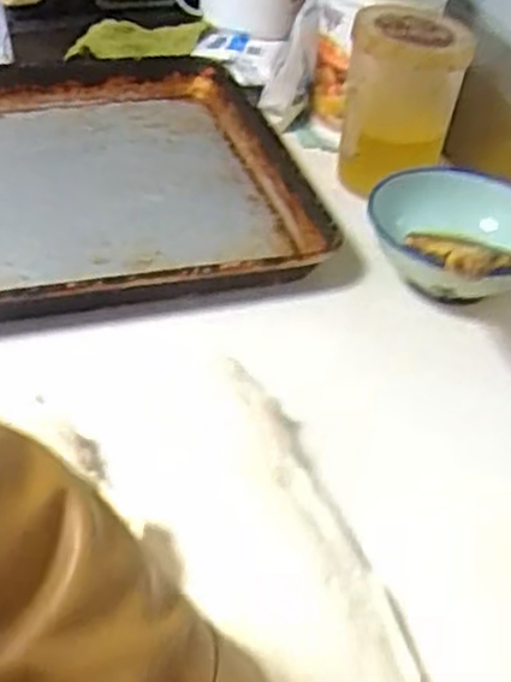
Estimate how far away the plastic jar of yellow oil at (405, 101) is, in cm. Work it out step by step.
Edge pixels: (403, 6), (365, 197)
Physical size ≈ 19.0 cm
Apparent size = √((403 - 365)² + (197 - 6)²) = 195 px
Focal length ≈ 890 px
Depth = focal length × physical size / apparent size = 890 × 19.0 / 195 = 86.7 cm
